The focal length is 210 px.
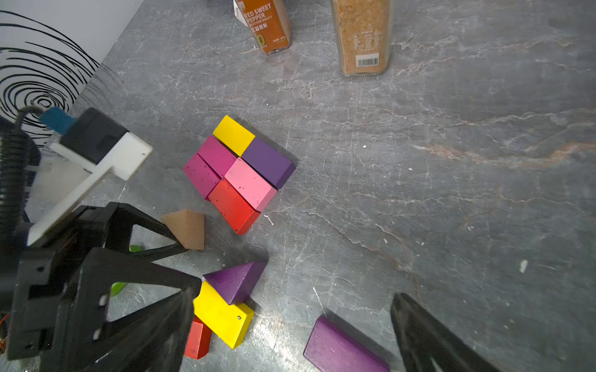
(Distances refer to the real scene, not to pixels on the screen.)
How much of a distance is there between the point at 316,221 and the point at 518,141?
17.9cm

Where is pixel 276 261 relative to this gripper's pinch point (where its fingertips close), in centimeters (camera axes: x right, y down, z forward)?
(-1.7, 2.1, 11.5)

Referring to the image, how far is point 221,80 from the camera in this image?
0.32 meters

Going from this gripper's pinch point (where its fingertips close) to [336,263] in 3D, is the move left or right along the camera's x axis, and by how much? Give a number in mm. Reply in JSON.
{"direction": "right", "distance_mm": 40}

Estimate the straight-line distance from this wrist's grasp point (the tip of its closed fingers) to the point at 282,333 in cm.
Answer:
12.1

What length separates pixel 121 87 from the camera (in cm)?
41.8

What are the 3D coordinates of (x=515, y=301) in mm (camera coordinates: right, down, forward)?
(156, 76, 145)

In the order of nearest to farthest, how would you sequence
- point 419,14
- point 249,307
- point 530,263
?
point 530,263, point 249,307, point 419,14

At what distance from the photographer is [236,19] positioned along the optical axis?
1.149ft

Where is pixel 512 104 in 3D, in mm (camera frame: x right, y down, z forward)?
(190, -65, 179)

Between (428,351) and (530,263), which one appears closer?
(428,351)

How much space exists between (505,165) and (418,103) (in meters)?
0.09

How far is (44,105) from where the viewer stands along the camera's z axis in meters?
0.49

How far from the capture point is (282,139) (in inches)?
9.86

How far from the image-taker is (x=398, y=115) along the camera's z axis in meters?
0.21

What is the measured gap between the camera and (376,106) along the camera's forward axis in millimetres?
222

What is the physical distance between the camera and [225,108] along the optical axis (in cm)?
29.9

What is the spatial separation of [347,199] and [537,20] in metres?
0.23

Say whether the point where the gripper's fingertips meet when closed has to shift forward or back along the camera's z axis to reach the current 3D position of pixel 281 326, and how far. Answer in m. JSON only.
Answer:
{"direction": "forward", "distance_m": 0.097}

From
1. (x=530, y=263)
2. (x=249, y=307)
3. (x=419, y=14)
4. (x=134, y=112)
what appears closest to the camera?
(x=530, y=263)

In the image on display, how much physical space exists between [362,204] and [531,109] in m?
0.15

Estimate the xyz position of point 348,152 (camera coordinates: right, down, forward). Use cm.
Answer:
(5.9, -3.1, 21.7)

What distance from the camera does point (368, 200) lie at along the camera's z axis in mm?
197

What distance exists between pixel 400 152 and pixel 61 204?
0.26 meters

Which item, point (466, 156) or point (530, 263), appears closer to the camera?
point (530, 263)

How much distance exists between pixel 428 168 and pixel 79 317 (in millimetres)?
269

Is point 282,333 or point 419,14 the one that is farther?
point 419,14
